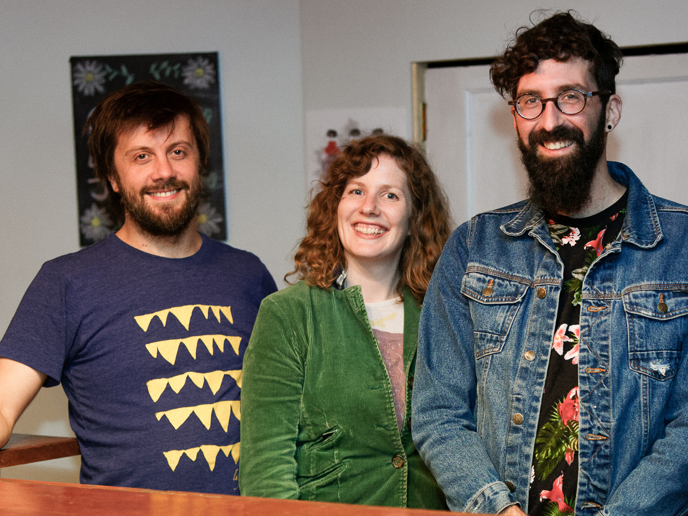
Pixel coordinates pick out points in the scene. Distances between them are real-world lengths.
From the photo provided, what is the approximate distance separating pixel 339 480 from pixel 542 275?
0.66m

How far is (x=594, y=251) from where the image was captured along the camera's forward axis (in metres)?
1.74

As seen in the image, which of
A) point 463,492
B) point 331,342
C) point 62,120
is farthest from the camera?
point 62,120

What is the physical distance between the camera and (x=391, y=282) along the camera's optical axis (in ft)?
6.91

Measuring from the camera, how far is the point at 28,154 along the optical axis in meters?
3.34

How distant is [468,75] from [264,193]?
913mm

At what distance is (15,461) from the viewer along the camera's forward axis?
79.2 inches

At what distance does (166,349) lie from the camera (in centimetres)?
216

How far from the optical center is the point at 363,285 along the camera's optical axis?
6.78ft

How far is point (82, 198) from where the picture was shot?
3288mm

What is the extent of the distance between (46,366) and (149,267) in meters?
0.38

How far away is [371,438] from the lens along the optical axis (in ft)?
6.18

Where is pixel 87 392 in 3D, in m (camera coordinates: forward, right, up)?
(2.19, -0.70, -0.37)

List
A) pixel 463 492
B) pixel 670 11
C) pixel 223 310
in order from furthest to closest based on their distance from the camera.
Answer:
pixel 670 11, pixel 223 310, pixel 463 492

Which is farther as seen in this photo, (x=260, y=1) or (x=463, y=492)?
(x=260, y=1)

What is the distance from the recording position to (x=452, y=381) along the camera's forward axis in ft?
5.79

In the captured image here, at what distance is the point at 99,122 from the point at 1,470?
70.0 inches

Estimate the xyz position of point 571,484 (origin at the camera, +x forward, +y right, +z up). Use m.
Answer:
(1.63, 0.46, -0.46)

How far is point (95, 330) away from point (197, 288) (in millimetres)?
300

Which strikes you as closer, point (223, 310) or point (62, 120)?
point (223, 310)

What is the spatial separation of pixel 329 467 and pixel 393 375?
27 cm

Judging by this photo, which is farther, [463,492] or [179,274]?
[179,274]

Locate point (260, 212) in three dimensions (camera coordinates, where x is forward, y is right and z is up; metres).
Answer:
(3.21, -0.33, 0.18)
